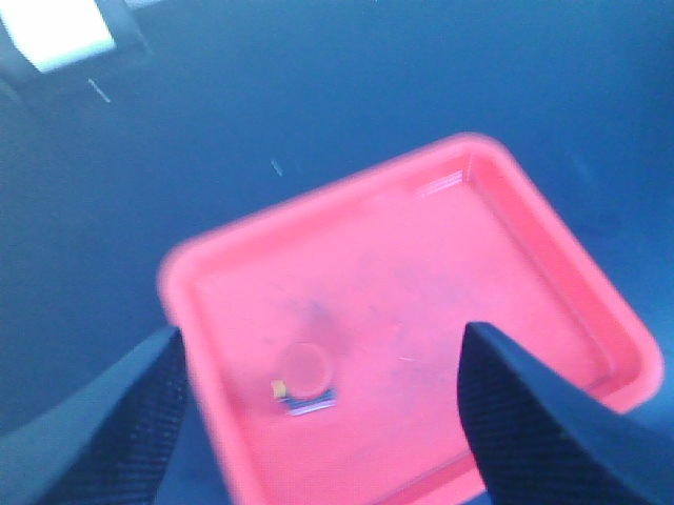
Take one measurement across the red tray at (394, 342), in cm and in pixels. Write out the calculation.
Physical span ≈ 33.8 cm
Edges: (205, 418), (594, 264)
Span in pixels = sqrt((594 - 205)^2 + (418 - 264)^2) = 418 px
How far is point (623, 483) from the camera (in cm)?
6.2
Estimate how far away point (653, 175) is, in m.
0.527
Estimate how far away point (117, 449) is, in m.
0.082
